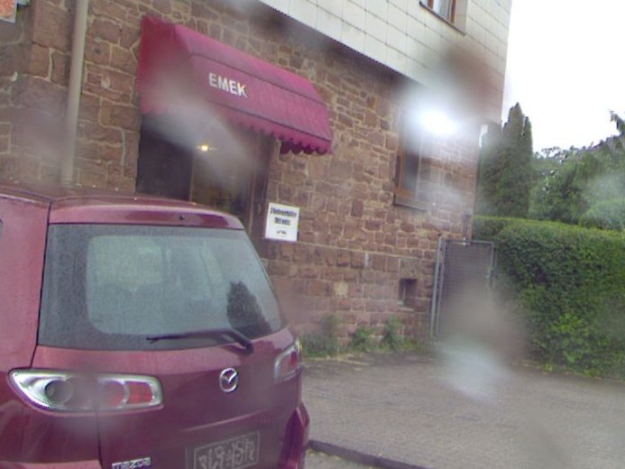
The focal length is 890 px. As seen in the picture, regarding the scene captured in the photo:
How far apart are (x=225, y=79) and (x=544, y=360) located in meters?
6.65

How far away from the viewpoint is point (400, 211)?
13235 mm

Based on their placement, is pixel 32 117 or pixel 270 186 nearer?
pixel 32 117

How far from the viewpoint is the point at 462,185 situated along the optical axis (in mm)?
14919

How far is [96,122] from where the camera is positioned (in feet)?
27.4

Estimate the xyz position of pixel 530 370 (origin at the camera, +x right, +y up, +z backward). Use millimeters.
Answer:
(3155, -1872, -12490)

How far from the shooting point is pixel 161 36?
8.62 metres

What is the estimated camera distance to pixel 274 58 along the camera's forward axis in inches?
413

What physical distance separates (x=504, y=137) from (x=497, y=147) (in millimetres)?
560

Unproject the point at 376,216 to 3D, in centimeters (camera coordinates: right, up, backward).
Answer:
(94, 24, -1266)

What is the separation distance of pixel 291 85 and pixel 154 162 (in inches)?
67.8

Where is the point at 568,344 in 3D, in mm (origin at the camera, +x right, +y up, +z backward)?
(3713, -1518, -12538)

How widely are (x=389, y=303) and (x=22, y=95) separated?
656 cm

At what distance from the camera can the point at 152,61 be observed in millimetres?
8635

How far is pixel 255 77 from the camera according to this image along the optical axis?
9048 mm

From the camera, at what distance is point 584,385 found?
11.4 m

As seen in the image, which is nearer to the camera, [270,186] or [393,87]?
[270,186]

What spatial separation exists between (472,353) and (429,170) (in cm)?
284

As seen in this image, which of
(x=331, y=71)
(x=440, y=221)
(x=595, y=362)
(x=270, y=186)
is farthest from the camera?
(x=440, y=221)

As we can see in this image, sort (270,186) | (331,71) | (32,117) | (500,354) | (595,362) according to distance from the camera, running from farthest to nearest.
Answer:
(500,354) > (595,362) > (331,71) > (270,186) > (32,117)

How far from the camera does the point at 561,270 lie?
12724 mm

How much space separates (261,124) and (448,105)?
6.01 meters

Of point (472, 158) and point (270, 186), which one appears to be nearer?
point (270, 186)
